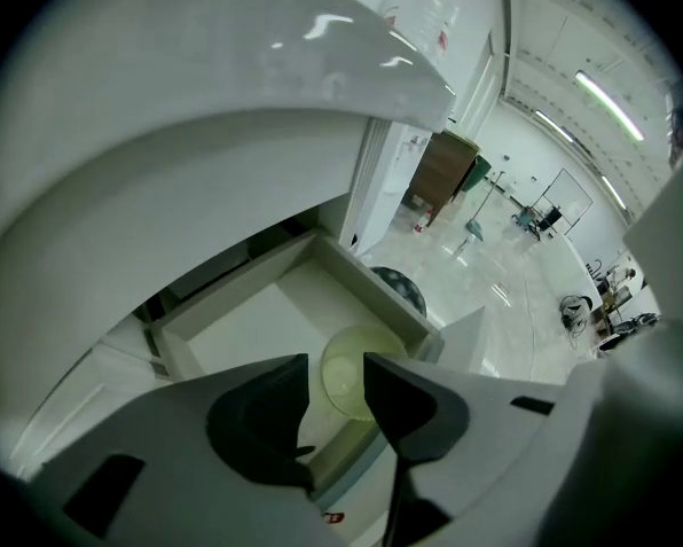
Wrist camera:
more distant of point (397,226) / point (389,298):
point (397,226)
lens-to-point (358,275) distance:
23 cm
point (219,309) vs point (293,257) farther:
point (293,257)
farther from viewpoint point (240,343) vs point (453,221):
point (453,221)
